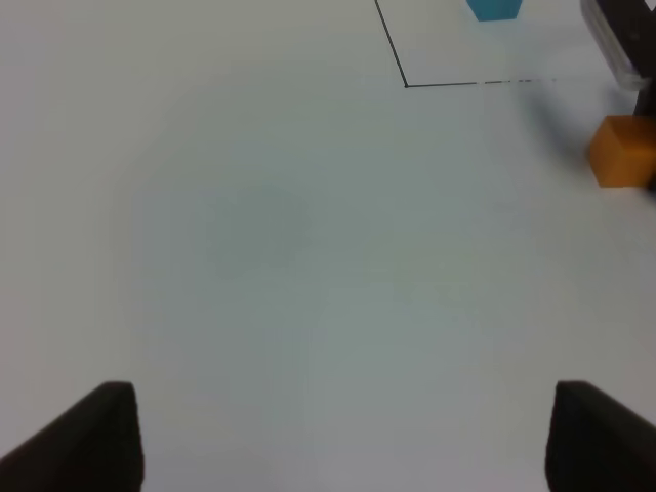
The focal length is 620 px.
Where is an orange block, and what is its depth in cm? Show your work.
Pixel: (622, 148)
Edges: (622, 116), (622, 187)
Size in the image = 187 - 116 = 71 px
Real size: about 5.1 cm
Depth = focal length * real size / size in the image = 620 * 5.1 / 71 = 44.5 cm
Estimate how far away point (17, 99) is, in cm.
46.2
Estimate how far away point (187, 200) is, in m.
0.420
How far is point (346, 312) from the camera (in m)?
0.380
